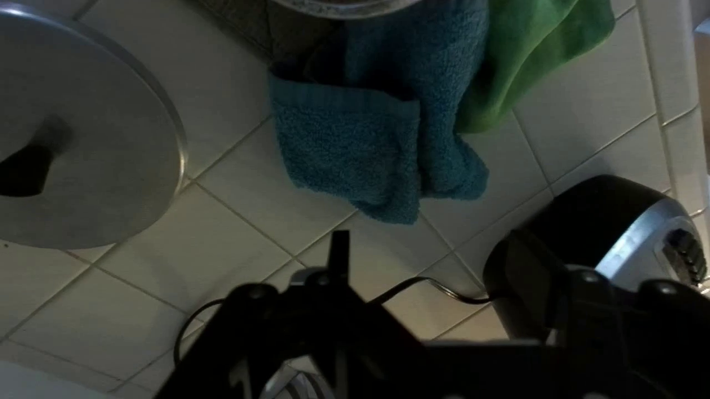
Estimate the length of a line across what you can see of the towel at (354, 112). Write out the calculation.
Real size ≈ 11.3 cm
Endpoints: (272, 112), (457, 112)
Size in the image = 457 − 272 = 185 px
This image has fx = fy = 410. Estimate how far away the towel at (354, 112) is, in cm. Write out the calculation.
Depth = focal length × real size ÷ size in the image = 410 × 11.3 ÷ 185 = 25.0 cm
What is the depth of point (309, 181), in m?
0.282
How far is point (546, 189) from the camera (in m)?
0.392
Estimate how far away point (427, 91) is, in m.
0.236
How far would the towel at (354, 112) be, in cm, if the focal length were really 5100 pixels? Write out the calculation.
Depth = focal length × real size ÷ size in the image = 5100 × 11.3 ÷ 185 = 311.5 cm
